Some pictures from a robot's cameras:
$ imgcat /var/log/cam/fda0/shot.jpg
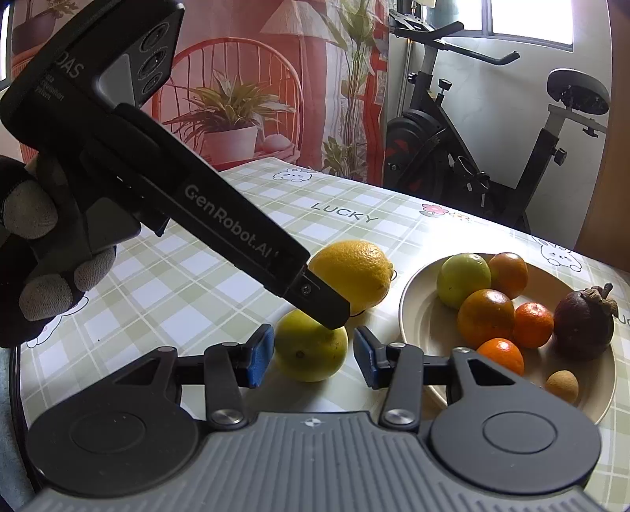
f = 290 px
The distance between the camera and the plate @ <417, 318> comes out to 20.9 centimeters.
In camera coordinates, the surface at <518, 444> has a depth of 3.7 centimeters.
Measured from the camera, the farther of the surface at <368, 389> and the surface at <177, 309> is the surface at <177, 309>.
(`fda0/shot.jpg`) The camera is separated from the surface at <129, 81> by 9.9 centimeters.
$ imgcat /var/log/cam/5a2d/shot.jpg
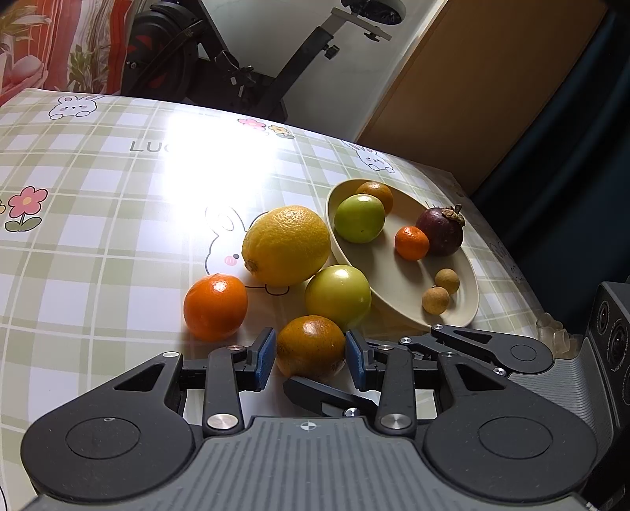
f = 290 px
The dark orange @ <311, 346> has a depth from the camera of 14.5 centimeters.
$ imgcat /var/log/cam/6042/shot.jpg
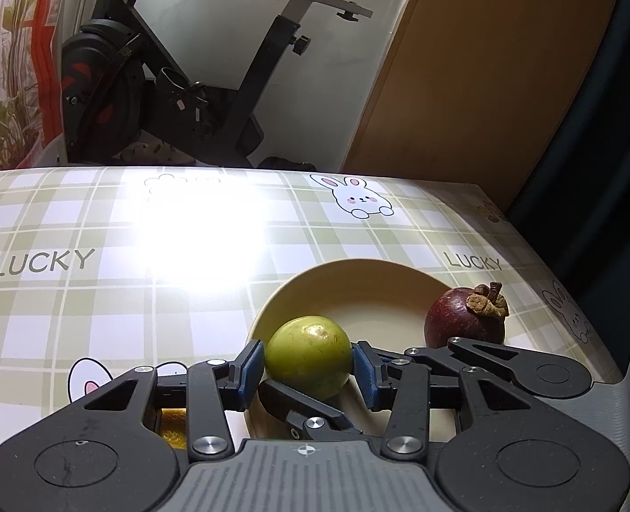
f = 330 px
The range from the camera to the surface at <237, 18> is 88.8 centimeters.
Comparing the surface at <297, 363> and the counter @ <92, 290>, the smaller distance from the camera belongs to the surface at <297, 363>.
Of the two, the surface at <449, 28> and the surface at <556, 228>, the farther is the surface at <556, 228>.
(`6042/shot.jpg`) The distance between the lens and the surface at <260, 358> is 13.3 centimeters.
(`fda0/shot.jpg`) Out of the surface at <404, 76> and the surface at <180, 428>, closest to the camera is the surface at <180, 428>.
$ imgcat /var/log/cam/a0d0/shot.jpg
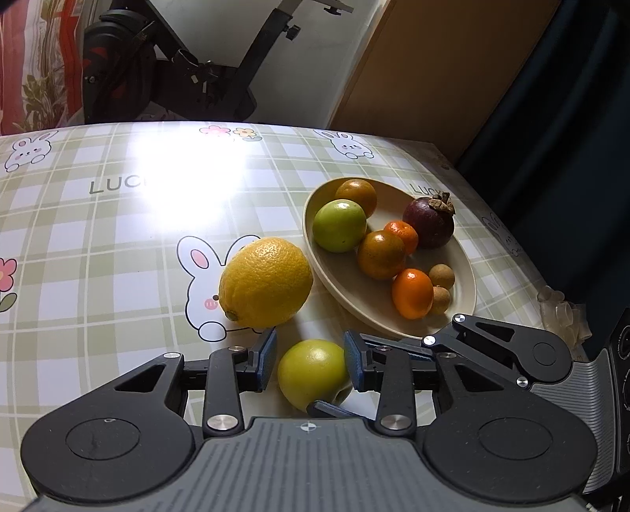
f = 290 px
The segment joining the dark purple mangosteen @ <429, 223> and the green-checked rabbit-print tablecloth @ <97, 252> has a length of 30.2 centimeters.
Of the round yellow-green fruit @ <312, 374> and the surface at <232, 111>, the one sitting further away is the surface at <232, 111>.
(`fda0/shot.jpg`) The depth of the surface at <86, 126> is 6.0 centimeters.
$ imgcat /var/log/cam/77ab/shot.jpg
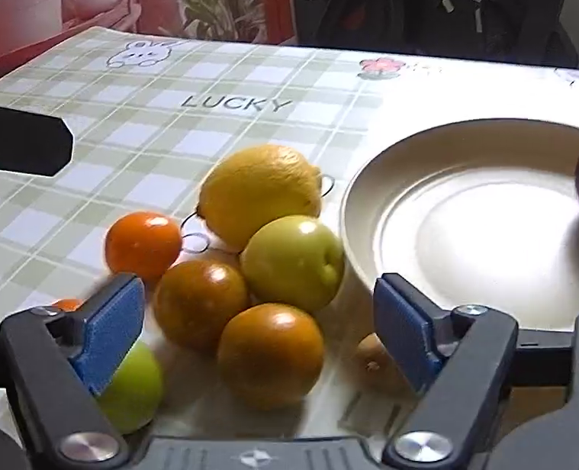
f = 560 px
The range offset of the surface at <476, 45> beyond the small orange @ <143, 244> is 76.3 centimeters.
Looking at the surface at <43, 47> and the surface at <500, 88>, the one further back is the surface at <43, 47>.
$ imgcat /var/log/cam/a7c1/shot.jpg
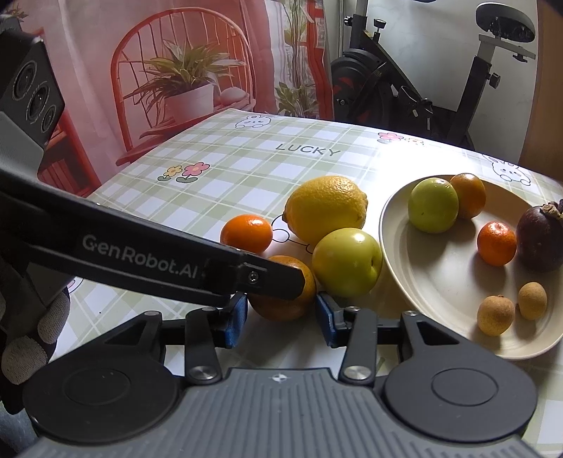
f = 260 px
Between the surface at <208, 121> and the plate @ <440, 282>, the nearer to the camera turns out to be the plate @ <440, 282>.
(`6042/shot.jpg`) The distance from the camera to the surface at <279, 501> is 4.4 centimeters.
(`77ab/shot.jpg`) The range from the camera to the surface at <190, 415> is 23.4 centimeters.
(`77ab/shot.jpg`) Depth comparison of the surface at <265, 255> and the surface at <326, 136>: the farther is the surface at <326, 136>.
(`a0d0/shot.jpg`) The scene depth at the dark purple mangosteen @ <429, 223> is 27.9 centimeters.
